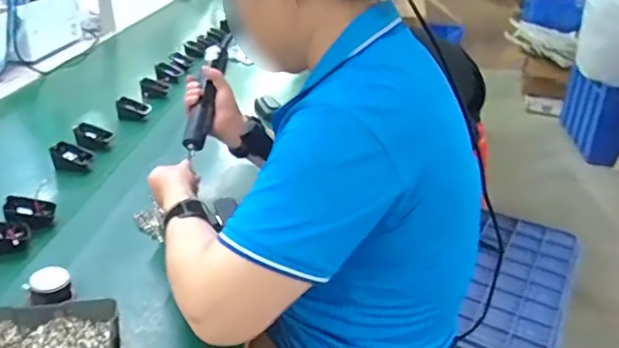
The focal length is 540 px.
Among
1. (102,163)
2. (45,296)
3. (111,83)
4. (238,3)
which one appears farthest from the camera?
(111,83)

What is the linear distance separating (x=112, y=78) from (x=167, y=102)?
775 mm

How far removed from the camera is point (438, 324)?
65.1cm

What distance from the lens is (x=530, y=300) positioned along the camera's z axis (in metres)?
1.25

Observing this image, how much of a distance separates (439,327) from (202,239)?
0.30 meters

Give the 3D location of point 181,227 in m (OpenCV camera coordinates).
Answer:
(-0.148, 0.061, 0.613)

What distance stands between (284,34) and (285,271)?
29.2 cm

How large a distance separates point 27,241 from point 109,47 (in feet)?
4.19

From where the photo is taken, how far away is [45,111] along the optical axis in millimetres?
1430

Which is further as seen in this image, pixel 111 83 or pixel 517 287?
pixel 111 83

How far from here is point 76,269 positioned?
72.4 cm

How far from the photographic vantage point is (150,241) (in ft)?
2.47

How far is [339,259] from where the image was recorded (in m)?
0.53

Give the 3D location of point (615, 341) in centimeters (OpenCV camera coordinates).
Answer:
(84.6, 46.3, 153.2)

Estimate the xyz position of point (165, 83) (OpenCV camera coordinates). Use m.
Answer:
(-0.351, -0.221, 1.293)

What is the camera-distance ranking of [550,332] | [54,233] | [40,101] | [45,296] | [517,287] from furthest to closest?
[40,101], [517,287], [550,332], [54,233], [45,296]

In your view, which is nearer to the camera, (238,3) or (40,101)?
(238,3)

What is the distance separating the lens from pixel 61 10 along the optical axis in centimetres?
156.6

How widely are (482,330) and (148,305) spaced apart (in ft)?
2.53

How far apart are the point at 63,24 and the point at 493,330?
1.43 meters

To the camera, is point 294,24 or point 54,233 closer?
point 294,24

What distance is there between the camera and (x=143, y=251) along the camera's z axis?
2.429 ft

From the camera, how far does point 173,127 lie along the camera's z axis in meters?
1.08
